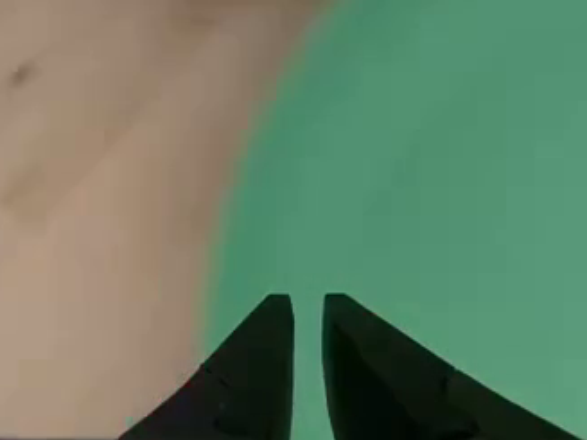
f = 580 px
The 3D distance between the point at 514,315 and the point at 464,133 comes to 5.5 centimeters.
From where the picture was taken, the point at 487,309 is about 17.0 centimeters away.
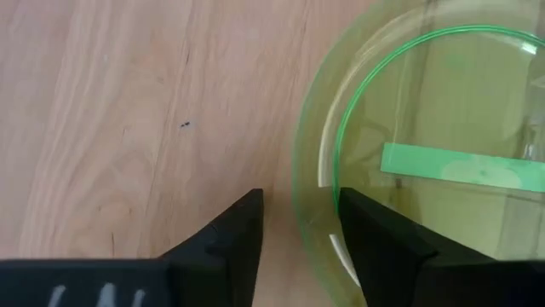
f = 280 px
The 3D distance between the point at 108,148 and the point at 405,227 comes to 10.5 centimeters.
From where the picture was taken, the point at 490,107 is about 11.0 centimeters away.
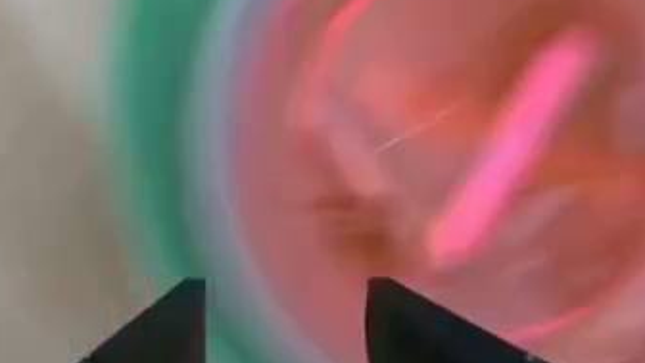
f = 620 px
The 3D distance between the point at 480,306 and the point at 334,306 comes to 4.5 centimeters.
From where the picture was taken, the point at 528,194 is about 19.4 centimeters away.
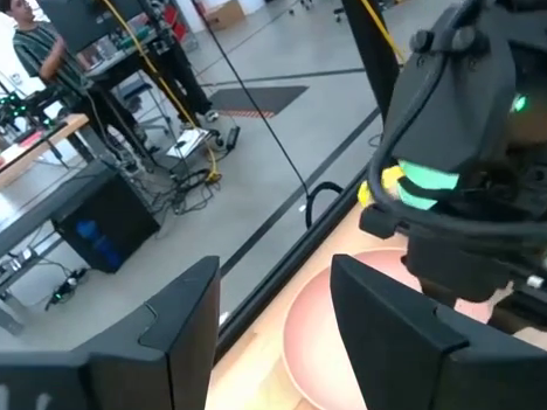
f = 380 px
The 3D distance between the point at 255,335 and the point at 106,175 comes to 219.1 centimeters.
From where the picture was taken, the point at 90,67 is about 259.8 centimeters away.
